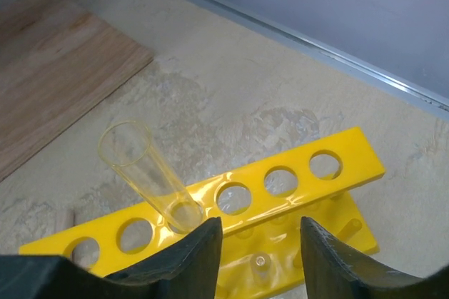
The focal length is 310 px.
Which way should the end effector shift to line up with the wooden board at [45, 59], left or right?
Answer: Left.
How far is the yellow holed rack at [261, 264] from my fingertips in centimetres? Round it. Say it as you would aloud.
Answer: Twelve centimetres.
At what distance from the camera does the wooden board appear in centimetres? Round it. Say it as you would aloud.
Answer: Thirty-six centimetres.
